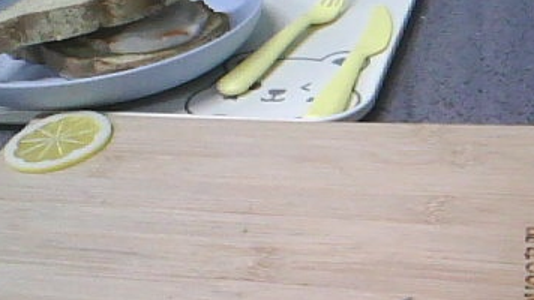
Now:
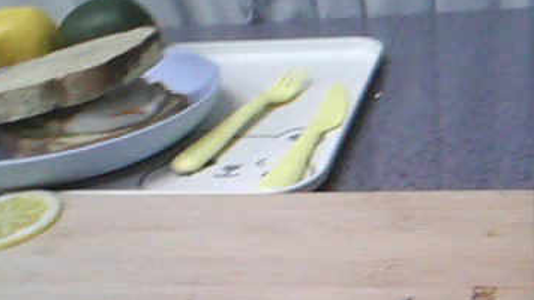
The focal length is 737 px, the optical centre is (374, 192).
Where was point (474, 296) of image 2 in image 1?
[528, 237]
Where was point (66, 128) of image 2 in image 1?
[112, 47]
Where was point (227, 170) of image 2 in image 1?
[272, 94]
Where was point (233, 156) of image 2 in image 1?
[278, 79]
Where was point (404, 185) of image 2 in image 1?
[452, 116]
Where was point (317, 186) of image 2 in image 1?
[364, 115]
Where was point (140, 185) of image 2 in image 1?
[187, 106]
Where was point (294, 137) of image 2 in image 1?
[339, 61]
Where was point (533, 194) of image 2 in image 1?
out of view
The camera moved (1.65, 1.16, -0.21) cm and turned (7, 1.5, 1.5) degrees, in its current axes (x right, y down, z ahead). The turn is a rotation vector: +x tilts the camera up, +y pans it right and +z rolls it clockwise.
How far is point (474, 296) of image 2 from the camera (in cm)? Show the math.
In image 1: (528, 237)
Lens distortion: small
Without the rotation = (528, 237) rotated by (-7, -1.5, -1.5) degrees = (512, 324)
Disparity in x = 512 - 474 = 38 px
Pixels from centre = 512 - 374 = 138 px
Depth = (focal length · move right - pixels from centre · move ahead) / disparity = (737 · 1.65 - 138 · (-0.21)) / 38 = (1216.05 - (-28.98)) / 38 = 1245.03 / 38 = 32.8 cm
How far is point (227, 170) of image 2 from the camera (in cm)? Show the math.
In image 1: (272, 94)
Lens distortion: small
Without the rotation = (272, 94) rotated by (-7, -1.5, -1.5) degrees = (252, 187)
Disparity in x = 252 - 227 = 25 px
Pixels from centre = 252 - 374 = -122 px
Depth = (focal length · move right - pixels from centre · move ahead) / disparity = (737 · 1.65 - (-122) · (-0.21)) / 25 = (1216.05 - 25.62) / 25 = 1190.43 / 25 = 47.6 cm
